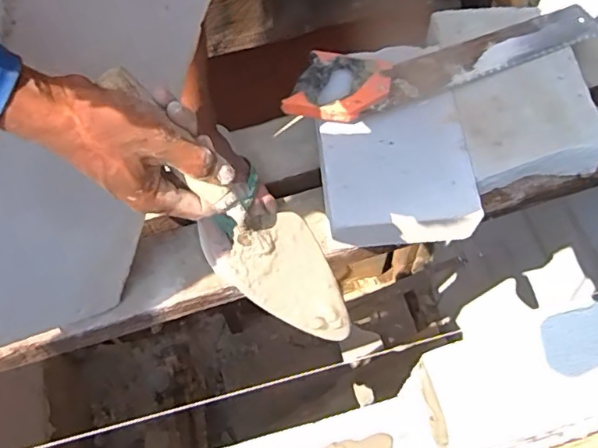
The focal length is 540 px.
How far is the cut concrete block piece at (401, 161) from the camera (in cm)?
75.7
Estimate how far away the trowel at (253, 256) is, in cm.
44.6
